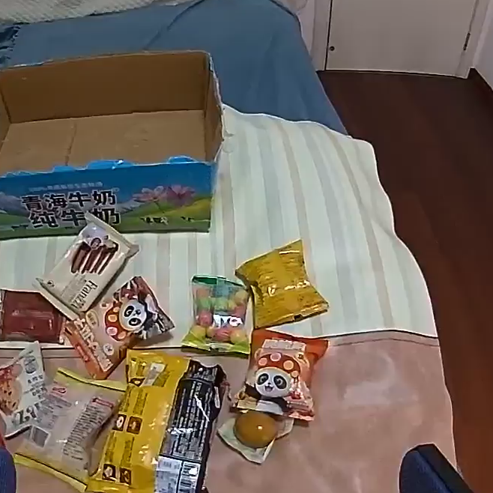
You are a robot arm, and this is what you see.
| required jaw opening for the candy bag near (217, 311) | 6.5 centimeters |
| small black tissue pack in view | NO |
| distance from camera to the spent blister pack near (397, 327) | spent blister pack not visible |
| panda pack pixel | (279, 378) |
